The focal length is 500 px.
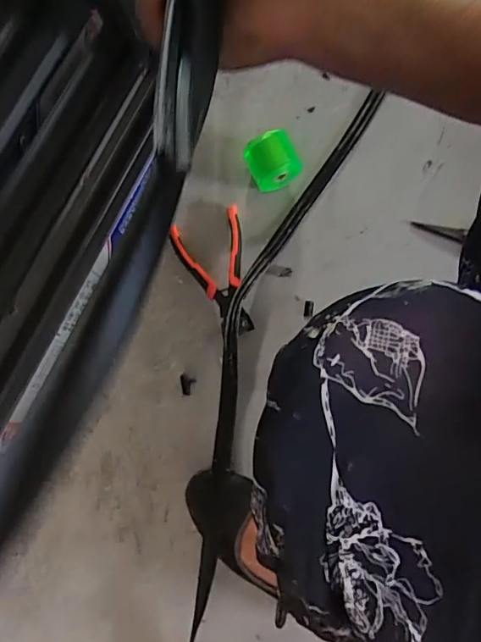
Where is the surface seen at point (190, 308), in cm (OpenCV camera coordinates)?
(-6.5, -1.6, 66.0)

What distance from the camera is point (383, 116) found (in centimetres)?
67.3

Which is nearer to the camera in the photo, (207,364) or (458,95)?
(458,95)

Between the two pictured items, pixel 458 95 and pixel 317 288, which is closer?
pixel 458 95

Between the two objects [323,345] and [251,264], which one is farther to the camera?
[251,264]

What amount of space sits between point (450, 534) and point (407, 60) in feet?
0.928

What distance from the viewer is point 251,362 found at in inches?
25.12

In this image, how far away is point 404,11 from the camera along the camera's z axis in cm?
30.4

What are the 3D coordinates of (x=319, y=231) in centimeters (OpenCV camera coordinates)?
(10.4, -11.7, 65.8)

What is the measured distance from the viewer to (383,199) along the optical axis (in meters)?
0.663

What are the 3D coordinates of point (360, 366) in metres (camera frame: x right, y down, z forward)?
(0.049, 0.018, 0.205)

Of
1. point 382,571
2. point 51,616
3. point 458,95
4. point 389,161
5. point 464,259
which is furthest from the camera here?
point 389,161

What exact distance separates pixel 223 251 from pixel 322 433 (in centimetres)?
47.1

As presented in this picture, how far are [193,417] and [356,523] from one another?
1.433 ft

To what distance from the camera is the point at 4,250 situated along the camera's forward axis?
2.166 feet

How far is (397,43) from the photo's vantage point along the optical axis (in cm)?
31.4

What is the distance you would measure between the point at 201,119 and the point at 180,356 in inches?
15.98

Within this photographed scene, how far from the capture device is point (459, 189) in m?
0.653

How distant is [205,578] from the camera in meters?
0.579

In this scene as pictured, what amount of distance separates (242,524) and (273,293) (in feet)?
0.919

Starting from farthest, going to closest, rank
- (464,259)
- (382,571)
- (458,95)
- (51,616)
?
(51,616)
(458,95)
(464,259)
(382,571)

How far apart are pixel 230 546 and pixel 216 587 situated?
0.064 m

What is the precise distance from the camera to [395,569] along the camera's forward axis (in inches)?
8.39
